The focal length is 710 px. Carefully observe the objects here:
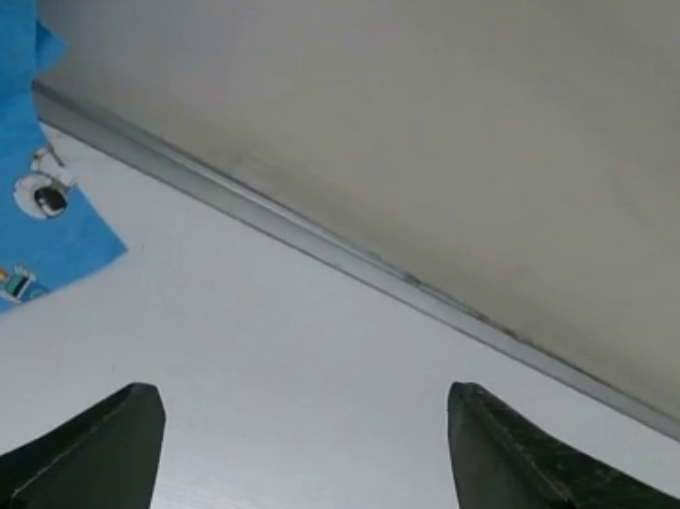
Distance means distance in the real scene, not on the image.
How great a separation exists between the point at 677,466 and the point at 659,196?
0.343m

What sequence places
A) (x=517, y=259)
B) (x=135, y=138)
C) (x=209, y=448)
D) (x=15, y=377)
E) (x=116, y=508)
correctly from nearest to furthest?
(x=116, y=508), (x=15, y=377), (x=209, y=448), (x=135, y=138), (x=517, y=259)

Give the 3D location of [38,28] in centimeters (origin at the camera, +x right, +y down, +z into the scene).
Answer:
(-19.7, -14.8, 47.2)

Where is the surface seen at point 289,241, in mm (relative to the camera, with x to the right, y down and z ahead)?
(-42, -10, 595)

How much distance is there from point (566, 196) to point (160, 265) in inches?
12.40

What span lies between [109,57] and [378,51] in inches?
7.68

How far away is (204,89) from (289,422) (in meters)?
0.253

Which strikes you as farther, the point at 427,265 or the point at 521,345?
the point at 521,345

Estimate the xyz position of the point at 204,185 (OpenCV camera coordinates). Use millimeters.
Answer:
(-110, -55, 576)

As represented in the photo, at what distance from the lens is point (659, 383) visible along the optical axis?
0.742 meters

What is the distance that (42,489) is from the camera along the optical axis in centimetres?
8.7

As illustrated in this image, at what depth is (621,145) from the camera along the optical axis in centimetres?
51.5

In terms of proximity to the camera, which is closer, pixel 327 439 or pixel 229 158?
pixel 327 439

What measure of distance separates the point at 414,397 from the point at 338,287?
11.2 cm

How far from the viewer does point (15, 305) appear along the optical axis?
0.443 meters

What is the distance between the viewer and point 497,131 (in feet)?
1.715

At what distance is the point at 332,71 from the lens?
0.503 metres

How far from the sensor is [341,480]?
1.654ft

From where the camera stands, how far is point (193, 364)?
1.603ft

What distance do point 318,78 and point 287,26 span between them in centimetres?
4.4

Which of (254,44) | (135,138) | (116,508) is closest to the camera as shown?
(116,508)

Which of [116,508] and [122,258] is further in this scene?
[122,258]

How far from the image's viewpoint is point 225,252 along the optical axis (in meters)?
0.553
